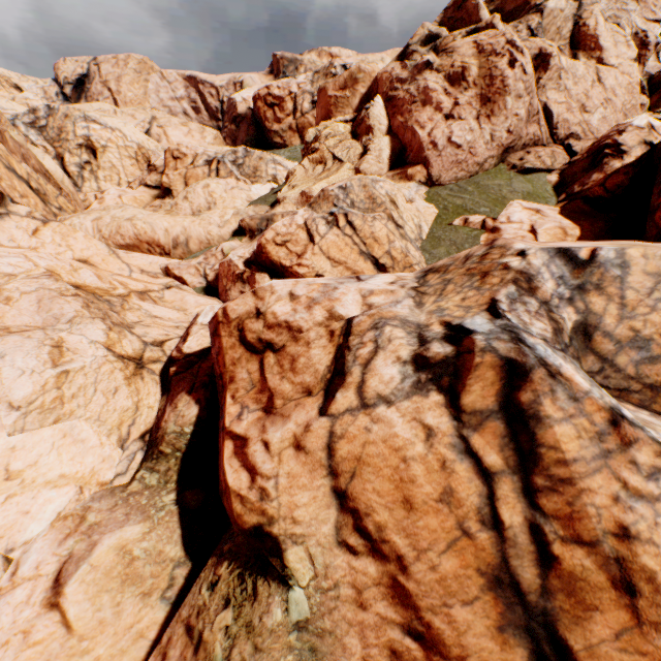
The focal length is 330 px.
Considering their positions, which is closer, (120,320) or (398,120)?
(120,320)

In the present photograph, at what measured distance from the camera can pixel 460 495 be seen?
4.54m

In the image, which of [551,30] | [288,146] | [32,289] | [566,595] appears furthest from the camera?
[288,146]

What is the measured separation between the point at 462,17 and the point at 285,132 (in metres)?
57.9

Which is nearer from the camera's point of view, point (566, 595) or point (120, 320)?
point (566, 595)

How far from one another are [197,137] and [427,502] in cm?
7178

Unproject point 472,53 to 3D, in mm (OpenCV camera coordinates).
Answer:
(6637, -12960, 15445)

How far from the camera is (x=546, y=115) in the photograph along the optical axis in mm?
15508

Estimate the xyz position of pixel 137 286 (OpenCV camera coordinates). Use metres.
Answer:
(-6.96, -1.59, 11.94)

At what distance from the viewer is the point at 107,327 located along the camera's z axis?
29.9 ft

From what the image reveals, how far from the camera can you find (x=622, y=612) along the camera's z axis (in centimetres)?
384

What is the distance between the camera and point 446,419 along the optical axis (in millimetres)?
4828

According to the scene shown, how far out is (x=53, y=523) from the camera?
6.73 m

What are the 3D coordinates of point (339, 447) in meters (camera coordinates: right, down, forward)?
(0.14, 1.82, 5.14)

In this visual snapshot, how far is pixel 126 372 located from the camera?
873cm

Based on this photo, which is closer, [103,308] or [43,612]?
[43,612]

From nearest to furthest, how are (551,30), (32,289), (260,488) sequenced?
(260,488)
(32,289)
(551,30)

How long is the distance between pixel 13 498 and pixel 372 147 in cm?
1782

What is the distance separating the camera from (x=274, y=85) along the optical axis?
6638 centimetres

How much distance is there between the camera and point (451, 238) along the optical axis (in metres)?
13.1

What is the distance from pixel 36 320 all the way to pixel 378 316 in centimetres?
900

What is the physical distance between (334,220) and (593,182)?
1007cm

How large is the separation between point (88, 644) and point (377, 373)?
6.62 meters
